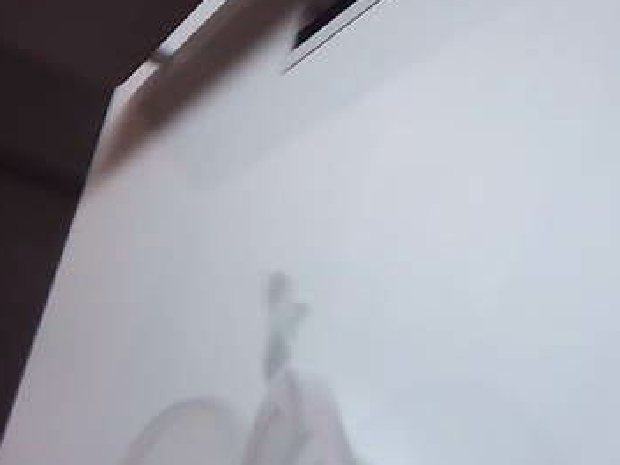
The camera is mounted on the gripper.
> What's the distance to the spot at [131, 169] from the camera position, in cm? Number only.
90.1
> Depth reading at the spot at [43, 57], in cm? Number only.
87.8
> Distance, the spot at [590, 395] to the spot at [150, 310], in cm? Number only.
47.9
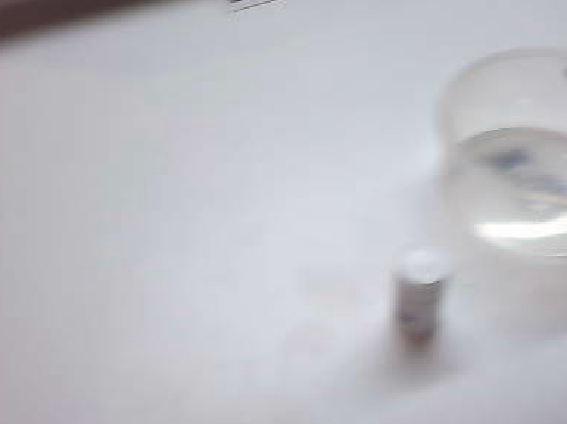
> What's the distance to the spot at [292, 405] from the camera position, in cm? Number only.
41.8
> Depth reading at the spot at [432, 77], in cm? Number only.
61.3
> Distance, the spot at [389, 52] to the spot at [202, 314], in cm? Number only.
32.7
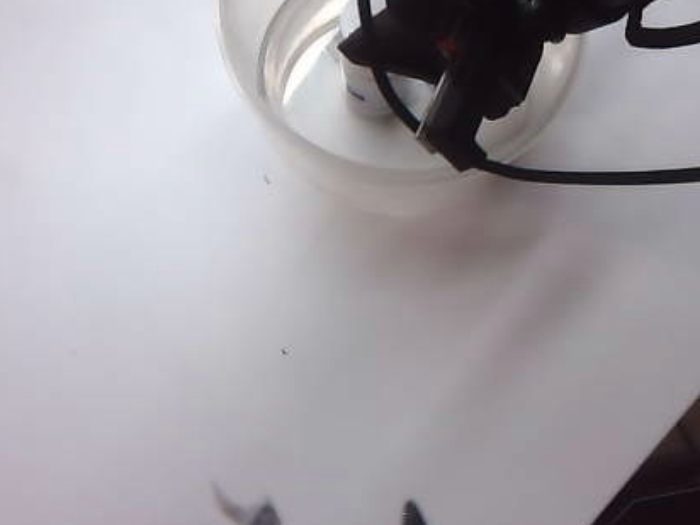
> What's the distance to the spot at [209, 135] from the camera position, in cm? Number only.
37.9
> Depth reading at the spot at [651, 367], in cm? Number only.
36.1
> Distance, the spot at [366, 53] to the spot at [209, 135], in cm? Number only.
10.6
